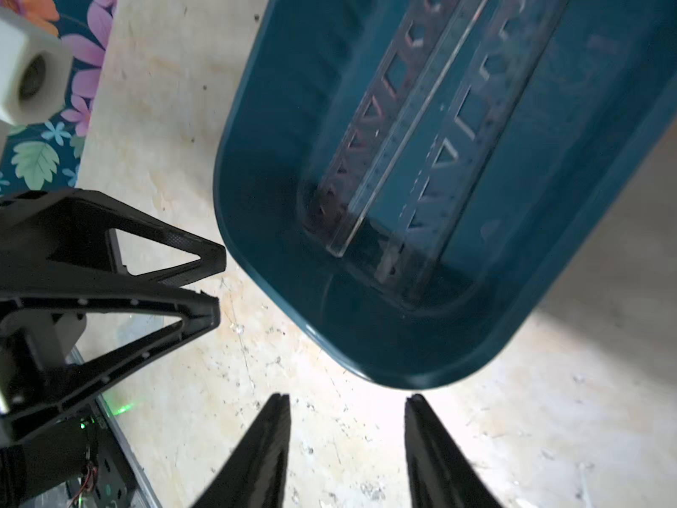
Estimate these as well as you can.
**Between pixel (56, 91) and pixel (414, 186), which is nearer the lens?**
Closer: pixel (56, 91)

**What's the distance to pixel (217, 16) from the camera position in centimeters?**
Somewhere near 26.6 centimetres.

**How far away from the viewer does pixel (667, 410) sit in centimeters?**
The depth is 11.9 centimetres.

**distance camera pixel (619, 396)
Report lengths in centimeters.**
Around 12.6 centimetres.

